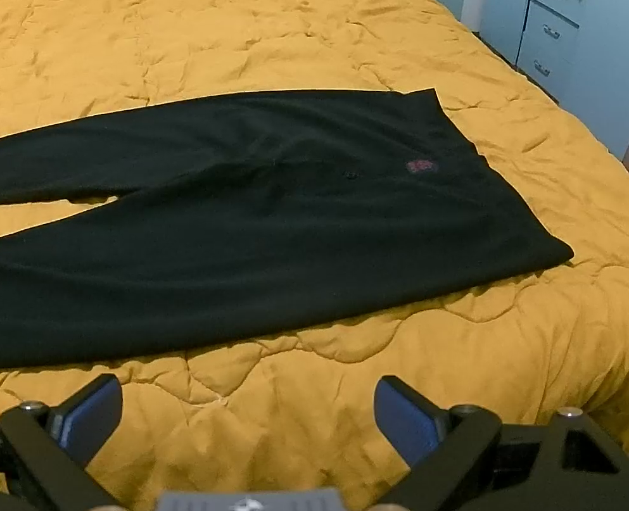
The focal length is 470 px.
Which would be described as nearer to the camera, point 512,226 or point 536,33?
point 512,226

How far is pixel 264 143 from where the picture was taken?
436mm

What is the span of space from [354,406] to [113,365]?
0.13 metres

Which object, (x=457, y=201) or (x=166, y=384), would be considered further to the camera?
(x=457, y=201)

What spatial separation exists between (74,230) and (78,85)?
0.37 m

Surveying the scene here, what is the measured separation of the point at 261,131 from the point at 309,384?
0.29m

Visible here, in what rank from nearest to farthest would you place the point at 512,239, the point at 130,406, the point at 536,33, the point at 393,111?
the point at 130,406 → the point at 512,239 → the point at 393,111 → the point at 536,33

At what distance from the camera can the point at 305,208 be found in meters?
0.36

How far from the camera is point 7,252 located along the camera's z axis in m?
0.30

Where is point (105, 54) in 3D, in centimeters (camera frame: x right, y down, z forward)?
(-33.8, -34.0, 68.3)

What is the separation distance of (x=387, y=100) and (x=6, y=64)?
681mm

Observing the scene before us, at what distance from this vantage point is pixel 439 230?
13.33 inches

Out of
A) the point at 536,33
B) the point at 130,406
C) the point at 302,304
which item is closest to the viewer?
the point at 130,406

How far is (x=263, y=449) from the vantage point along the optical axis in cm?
22.2

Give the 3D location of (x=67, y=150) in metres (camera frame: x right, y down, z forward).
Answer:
(-0.256, -0.113, 0.441)

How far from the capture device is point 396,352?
26.2cm

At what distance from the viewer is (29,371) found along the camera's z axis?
0.23 meters

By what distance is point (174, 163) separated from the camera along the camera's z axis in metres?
0.42

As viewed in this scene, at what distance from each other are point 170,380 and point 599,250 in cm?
35.2

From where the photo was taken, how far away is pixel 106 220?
0.34 meters

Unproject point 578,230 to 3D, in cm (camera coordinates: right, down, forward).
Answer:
(23.8, -2.3, 37.5)

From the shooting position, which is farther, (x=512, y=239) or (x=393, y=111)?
(x=393, y=111)

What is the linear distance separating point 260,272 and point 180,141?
0.726ft
